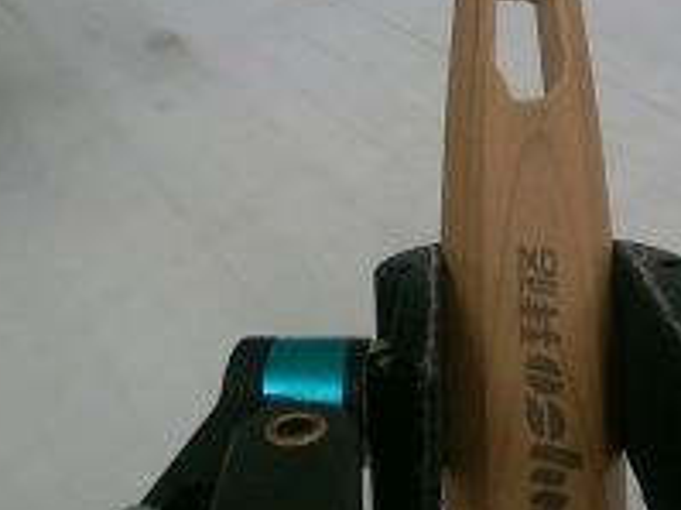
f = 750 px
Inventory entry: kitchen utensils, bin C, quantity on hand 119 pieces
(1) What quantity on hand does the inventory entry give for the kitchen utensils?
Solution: 119 pieces
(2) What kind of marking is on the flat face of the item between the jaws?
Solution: It has dark printed or engraved characters and lettering running along its length.
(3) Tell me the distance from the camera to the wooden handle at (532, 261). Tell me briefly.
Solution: 3.5 inches.
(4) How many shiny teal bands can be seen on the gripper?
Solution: There is one shiny teal band.
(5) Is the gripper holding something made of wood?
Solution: Yes, it is.
